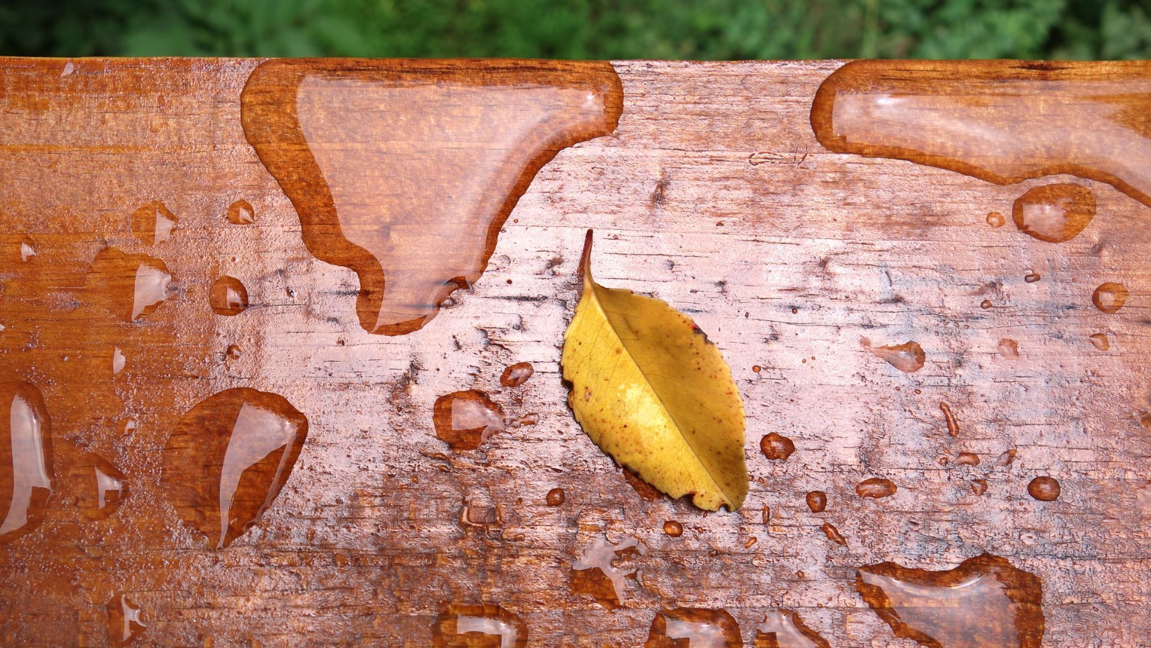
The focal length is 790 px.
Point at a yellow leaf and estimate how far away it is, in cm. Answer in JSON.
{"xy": [655, 395], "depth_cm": 10.5}
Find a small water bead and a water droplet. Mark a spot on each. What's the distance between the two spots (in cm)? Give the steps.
Small water bead: pixel (231, 460), depth ~ 10.7 cm
Water droplet: pixel (420, 164), depth ~ 10.8 cm
Offset across the image ~ 4.7 cm
Depth offset = 10.8 - 10.7 = 0.1 cm
Total distance = sqrt(offset across the image**2 + depth offset**2) = sqrt(4.7**2 + 0.1**2) = 4.7 cm
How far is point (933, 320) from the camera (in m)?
0.11
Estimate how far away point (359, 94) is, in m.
0.11
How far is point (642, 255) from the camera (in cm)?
10.8
